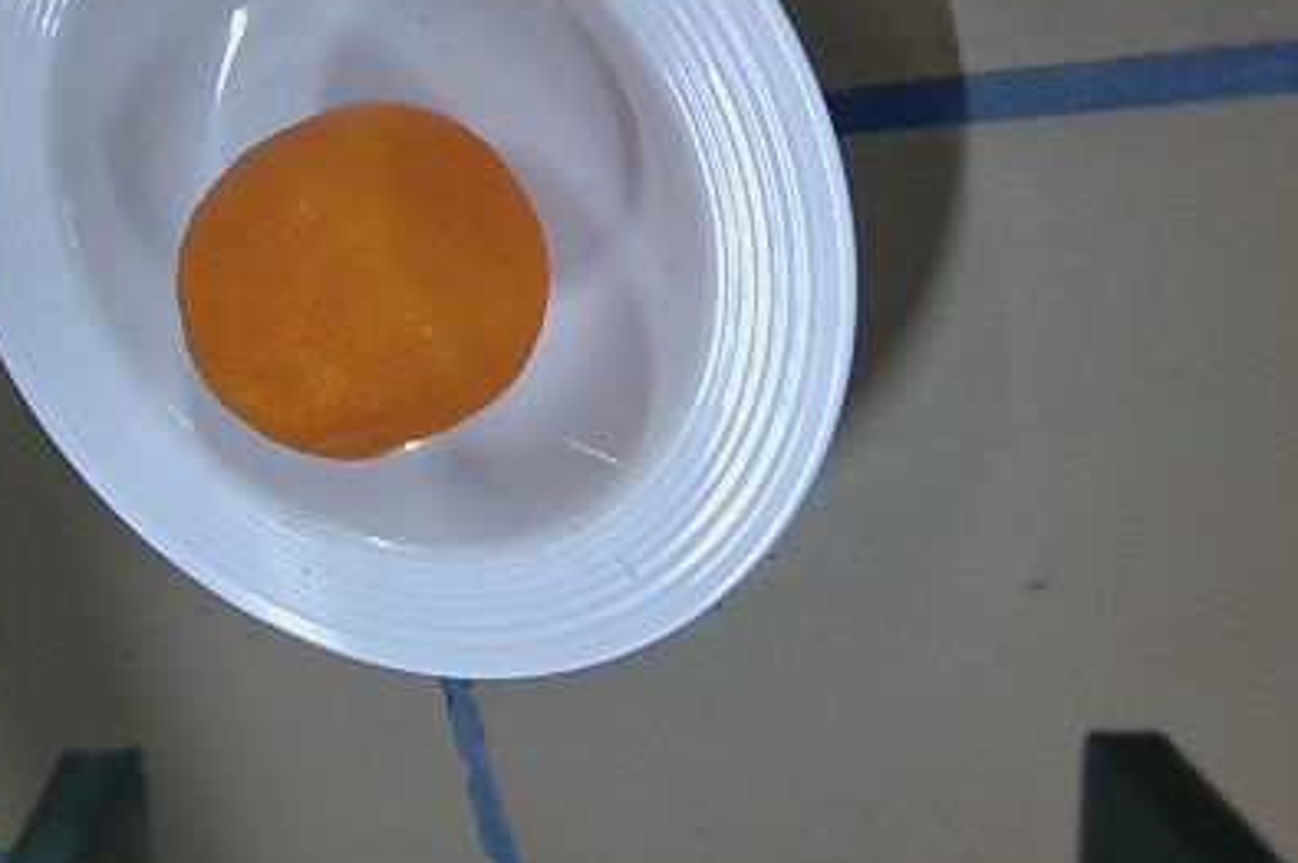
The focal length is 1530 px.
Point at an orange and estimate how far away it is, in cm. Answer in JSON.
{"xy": [364, 268], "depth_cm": 28.8}
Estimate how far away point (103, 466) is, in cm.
38.7
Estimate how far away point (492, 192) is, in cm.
30.9
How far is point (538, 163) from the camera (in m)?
0.337
